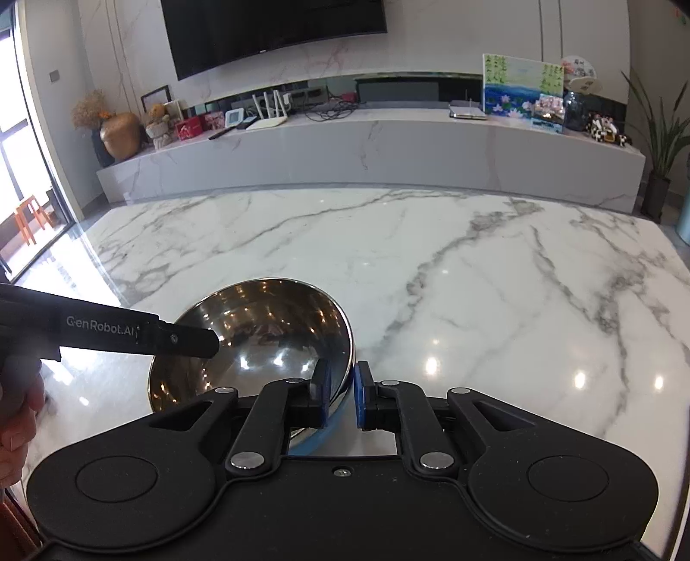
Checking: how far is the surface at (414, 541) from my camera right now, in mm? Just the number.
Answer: 37
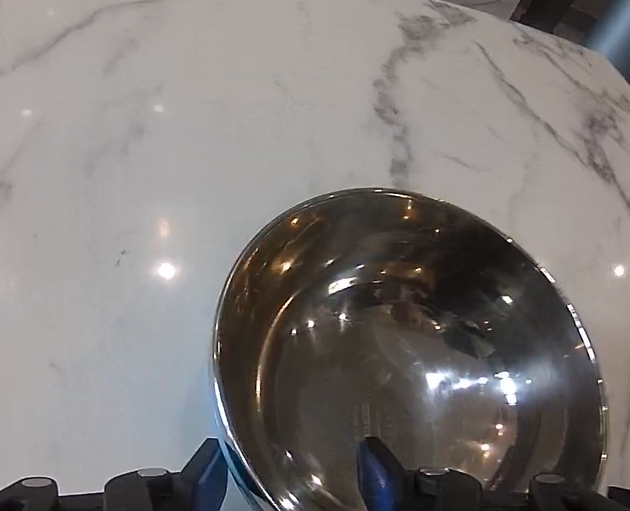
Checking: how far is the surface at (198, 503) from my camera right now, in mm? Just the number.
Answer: 96
